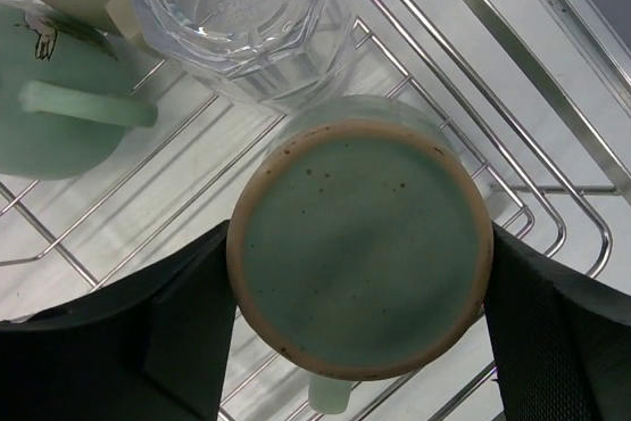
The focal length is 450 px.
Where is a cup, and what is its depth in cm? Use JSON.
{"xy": [359, 236], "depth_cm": 11.6}
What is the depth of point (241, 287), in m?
0.117
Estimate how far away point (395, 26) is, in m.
0.247
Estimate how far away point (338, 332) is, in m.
0.121
